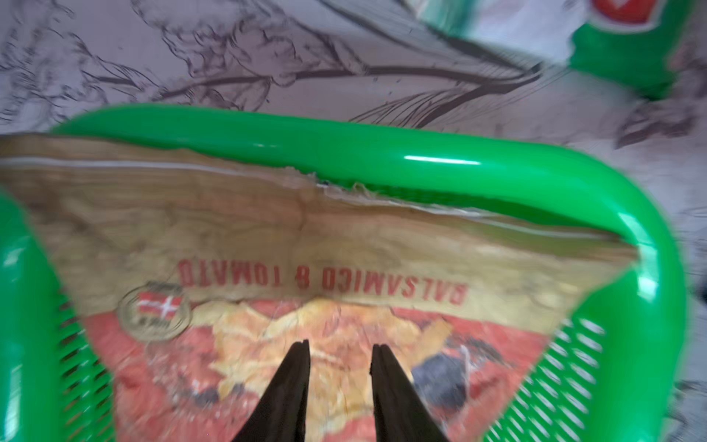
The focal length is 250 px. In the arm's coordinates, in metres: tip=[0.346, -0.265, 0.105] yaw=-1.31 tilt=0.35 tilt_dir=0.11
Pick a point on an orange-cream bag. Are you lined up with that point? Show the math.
Orange-cream bag: pixel (214, 260)
Where the gripper would land: (339, 314)
Offset right in the image: about -0.054 m
Offset up in the image: about 0.032 m
Image right, in the arm's axes = (cos(yaw), sin(yaw)) = (cos(-1.31), sin(-1.31)) = (0.258, -0.966)
Image up, in the arm's axes = (-sin(yaw), cos(yaw)) = (0.966, 0.258)
Move = offset right * image right + offset up * image up = -0.054 * (0.258, -0.966) + 0.032 * (0.966, 0.258) = (0.017, 0.060) m
Target = tip + move = (0.346, -0.265) + (0.017, 0.060) = (0.363, -0.205) m
Length of the move = sqrt(0.017^2 + 0.060^2) = 0.062 m
Lined up (within 0.02 m)? 0.062 >= 0.02, so no
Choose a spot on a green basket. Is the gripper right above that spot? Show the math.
Green basket: pixel (593, 395)
Where the gripper would land: (339, 314)
Offset right in the image: about 0.110 m
Offset up in the image: about -0.024 m
Image right, in the arm's axes = (cos(yaw), sin(yaw)) = (cos(-1.31), sin(-1.31)) = (0.258, -0.966)
Image up, in the arm's axes = (-sin(yaw), cos(yaw)) = (0.966, 0.258)
Move = offset right * image right + offset up * image up = 0.110 * (0.258, -0.966) + (-0.024) * (0.966, 0.258) = (0.005, -0.112) m
Target = tip + move = (0.346, -0.265) + (0.005, -0.112) = (0.351, -0.377) m
Length of the move = sqrt(0.005^2 + (-0.112)^2) = 0.112 m
Lined up (within 0.02 m)? 0.112 >= 0.02, so no
